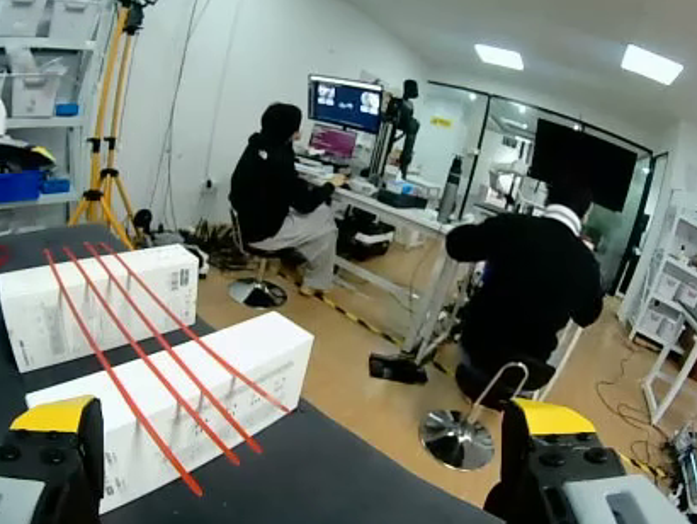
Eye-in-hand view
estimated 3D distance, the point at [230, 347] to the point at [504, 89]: 612 centimeters
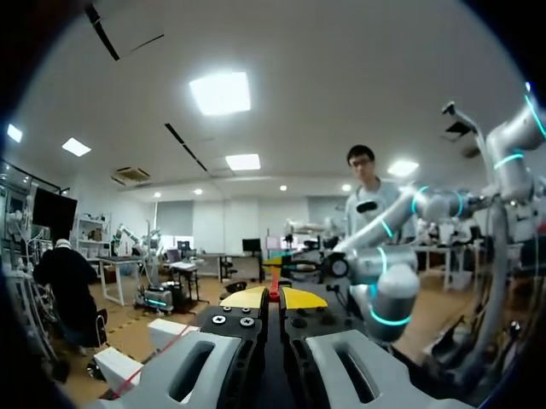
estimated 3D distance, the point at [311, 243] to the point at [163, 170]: 369 centimeters
